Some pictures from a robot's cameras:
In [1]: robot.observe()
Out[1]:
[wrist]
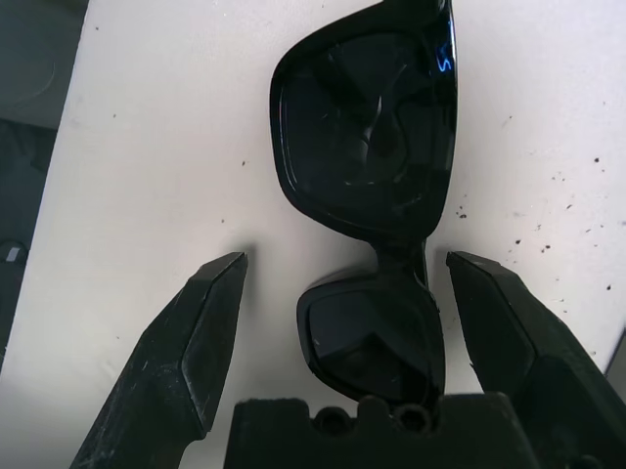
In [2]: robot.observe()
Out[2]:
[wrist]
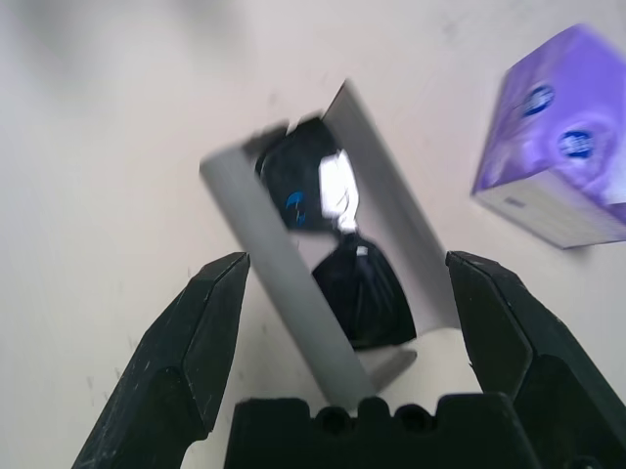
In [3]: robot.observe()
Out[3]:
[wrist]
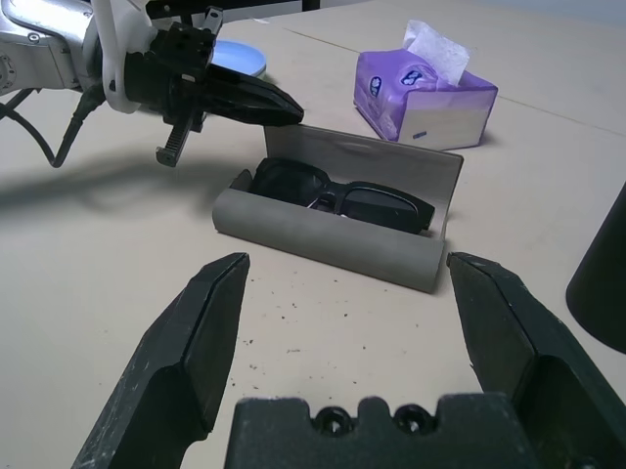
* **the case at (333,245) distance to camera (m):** 0.243
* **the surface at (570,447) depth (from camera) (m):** 0.071
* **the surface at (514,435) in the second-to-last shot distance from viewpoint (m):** 0.056
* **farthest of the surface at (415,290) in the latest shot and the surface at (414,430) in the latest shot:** surface at (415,290) in the latest shot
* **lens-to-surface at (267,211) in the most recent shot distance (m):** 0.254
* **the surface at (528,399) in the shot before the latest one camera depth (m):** 0.082
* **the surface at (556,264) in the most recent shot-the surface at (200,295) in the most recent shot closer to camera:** surface at (200,295) in the most recent shot
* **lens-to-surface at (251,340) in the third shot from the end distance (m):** 0.151
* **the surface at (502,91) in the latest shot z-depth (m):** 0.515
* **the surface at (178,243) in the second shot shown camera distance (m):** 0.202
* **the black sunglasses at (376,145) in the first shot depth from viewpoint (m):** 0.110
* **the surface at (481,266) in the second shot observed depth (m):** 0.107
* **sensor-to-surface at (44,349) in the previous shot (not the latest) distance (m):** 0.173
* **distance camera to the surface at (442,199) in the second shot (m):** 0.267
